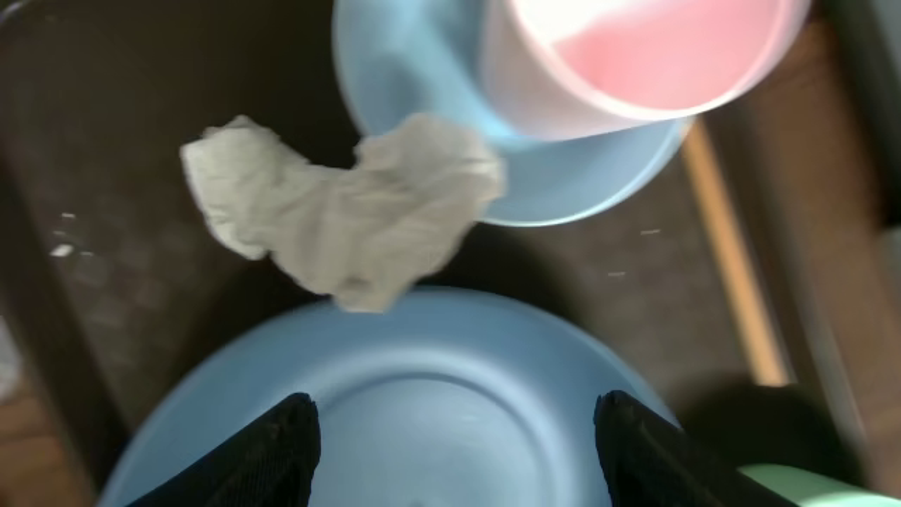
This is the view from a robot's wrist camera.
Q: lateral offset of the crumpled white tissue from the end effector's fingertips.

3.4 cm left.

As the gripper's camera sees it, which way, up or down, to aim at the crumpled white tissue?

Up.

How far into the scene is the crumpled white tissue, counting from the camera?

Around 13.8 cm.

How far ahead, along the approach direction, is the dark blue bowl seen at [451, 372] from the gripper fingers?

Around 8.0 cm.

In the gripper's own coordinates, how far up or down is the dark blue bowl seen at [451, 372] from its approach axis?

5.7 cm down.

